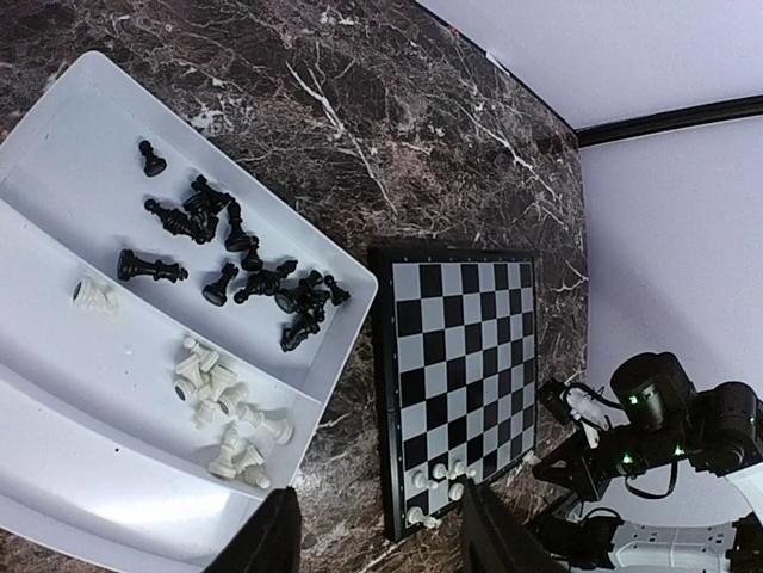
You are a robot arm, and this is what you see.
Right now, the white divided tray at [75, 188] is twenty-four centimetres from the gripper tips.
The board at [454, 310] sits thirty-two centimetres from the gripper's fingertips.
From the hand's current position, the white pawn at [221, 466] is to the left.
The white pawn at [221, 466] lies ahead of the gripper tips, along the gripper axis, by eleven centimetres.
